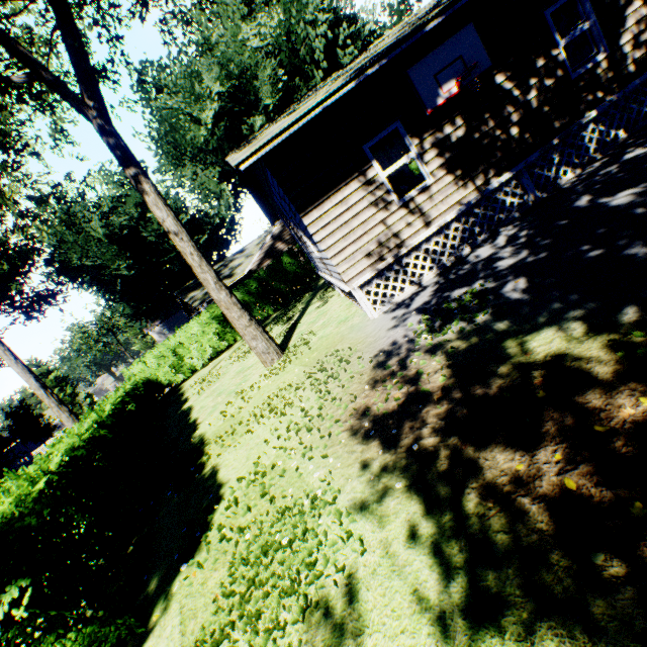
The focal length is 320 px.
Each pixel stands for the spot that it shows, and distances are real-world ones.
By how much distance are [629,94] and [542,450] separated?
10.2m

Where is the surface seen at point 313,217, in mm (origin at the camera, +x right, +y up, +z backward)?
(-229, 2517, -7707)

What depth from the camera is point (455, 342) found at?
5027 millimetres

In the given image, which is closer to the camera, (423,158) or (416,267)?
(423,158)

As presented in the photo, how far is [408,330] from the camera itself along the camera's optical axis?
21.2 ft

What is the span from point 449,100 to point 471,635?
9172 mm

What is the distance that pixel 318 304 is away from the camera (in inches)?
592

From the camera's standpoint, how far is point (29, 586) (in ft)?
10.7

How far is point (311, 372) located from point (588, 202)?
6.63 meters

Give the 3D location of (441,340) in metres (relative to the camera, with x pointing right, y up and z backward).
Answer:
(1.95, -0.28, -5.35)

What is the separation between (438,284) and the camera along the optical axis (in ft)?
25.0

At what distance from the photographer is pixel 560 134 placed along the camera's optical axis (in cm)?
777

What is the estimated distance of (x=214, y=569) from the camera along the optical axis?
4031mm

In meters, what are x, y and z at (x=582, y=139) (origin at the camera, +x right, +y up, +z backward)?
(8.60, 6.12, -10.73)

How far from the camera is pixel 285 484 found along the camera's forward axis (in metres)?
4.62

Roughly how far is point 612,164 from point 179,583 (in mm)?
11270

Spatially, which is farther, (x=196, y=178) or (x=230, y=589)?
(x=196, y=178)

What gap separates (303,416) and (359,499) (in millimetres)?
2584

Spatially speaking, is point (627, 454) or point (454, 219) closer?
point (627, 454)

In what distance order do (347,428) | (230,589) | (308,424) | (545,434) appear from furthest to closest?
(308,424)
(347,428)
(230,589)
(545,434)

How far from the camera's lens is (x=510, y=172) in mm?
7832

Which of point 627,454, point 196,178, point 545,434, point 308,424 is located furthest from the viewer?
point 196,178

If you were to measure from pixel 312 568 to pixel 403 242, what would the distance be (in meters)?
6.91
